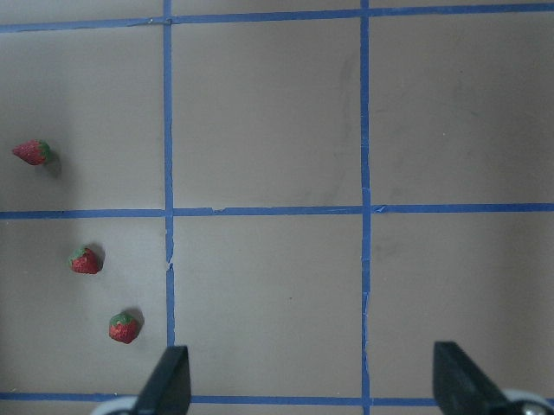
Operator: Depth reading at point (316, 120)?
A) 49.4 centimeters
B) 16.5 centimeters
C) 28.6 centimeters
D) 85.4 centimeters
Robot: A)
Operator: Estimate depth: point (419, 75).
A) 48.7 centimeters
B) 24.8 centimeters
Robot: A)
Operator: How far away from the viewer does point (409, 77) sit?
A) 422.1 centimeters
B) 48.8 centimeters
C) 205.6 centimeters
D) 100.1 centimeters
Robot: B)
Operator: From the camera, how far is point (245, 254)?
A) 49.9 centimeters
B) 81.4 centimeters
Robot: A)
